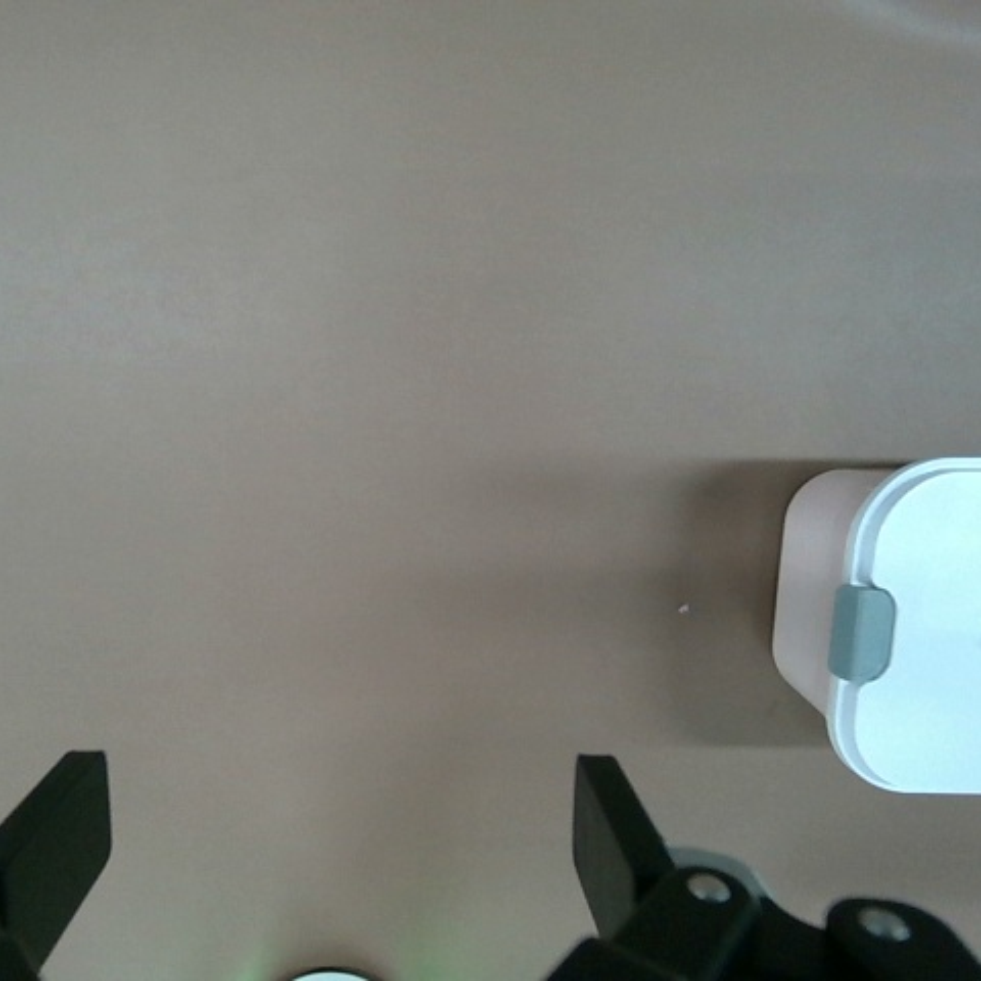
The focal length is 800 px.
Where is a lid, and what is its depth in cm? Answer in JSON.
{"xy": [937, 608], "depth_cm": 52.8}
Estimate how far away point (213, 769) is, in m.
0.688
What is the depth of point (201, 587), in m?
0.663
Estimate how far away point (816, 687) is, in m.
0.588
